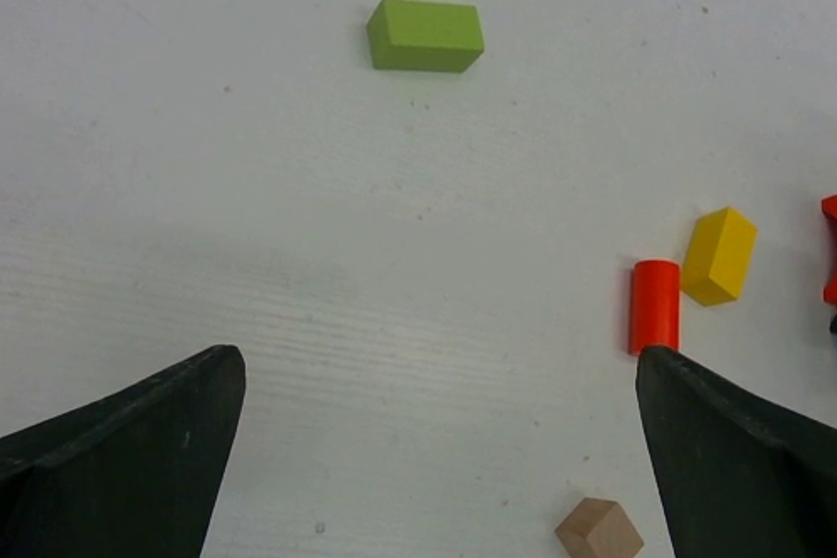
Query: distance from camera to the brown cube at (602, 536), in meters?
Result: 0.285 m
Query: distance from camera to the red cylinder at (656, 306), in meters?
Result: 0.336 m
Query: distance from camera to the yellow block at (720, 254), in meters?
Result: 0.354 m
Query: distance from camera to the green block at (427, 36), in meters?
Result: 0.301 m
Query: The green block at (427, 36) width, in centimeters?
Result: 3.2 cm
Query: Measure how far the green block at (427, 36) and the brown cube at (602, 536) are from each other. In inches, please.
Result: 9.4 in
